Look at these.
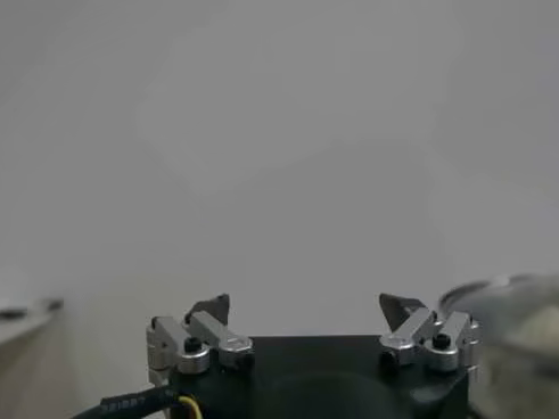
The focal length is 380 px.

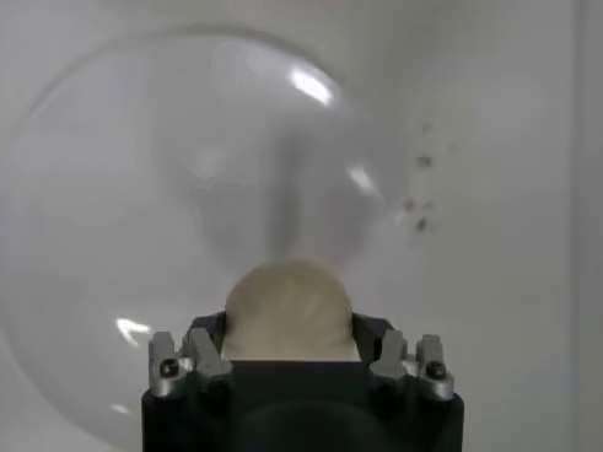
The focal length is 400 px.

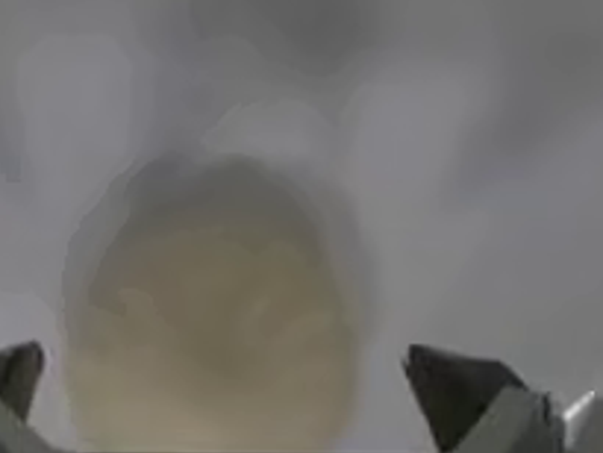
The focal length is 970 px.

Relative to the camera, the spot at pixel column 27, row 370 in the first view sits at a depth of 58 cm.
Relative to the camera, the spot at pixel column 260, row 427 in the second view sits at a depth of 13 cm.
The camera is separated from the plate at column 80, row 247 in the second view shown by 29 cm.
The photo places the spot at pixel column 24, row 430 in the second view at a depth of 29 cm.
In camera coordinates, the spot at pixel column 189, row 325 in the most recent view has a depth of 28 cm.
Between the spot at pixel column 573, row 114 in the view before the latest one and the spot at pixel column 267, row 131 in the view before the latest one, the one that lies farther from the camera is the spot at pixel column 573, row 114 in the view before the latest one.
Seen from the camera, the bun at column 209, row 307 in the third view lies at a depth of 28 cm.
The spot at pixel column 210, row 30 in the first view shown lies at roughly 62 cm from the camera.
